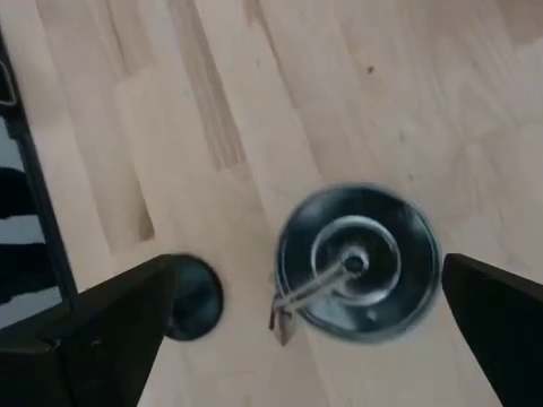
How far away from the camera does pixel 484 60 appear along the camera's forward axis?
23.3 centimetres

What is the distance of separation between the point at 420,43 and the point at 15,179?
36.0 centimetres

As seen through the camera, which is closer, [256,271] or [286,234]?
[286,234]

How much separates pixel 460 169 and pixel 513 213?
0.042 m

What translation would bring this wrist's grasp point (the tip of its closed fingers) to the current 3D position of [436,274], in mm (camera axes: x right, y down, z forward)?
(63, 12, 55)

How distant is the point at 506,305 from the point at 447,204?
0.570 ft

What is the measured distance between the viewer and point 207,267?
286mm

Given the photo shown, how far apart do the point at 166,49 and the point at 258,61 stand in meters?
0.079

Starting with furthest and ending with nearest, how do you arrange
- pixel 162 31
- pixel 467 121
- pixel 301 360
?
pixel 162 31 → pixel 301 360 → pixel 467 121

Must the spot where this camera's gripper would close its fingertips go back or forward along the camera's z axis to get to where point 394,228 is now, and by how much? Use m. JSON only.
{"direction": "forward", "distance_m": 0.056}

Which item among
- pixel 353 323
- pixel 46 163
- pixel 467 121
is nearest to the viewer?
pixel 353 323

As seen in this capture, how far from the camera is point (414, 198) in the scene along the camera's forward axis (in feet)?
0.808

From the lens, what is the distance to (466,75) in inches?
9.31

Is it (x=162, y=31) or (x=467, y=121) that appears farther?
(x=162, y=31)

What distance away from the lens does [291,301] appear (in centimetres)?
17.5

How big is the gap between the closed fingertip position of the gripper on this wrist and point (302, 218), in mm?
69

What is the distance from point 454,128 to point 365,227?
12.0 centimetres

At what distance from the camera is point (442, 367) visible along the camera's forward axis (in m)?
0.243

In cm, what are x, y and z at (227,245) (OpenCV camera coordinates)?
(-3.4, 3.3, 28.3)

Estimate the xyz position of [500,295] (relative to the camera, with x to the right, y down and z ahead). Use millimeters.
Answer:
(52, 21, 83)

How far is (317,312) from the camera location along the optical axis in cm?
17.2

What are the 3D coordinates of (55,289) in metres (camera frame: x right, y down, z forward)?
(-0.194, 0.078, 0.329)

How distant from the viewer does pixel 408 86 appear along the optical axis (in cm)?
24.6

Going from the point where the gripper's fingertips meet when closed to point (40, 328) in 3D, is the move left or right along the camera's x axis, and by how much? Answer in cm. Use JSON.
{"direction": "left", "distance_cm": 5.1}

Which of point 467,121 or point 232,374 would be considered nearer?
point 467,121

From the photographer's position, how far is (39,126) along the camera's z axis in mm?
331

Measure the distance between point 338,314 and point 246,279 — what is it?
121 mm
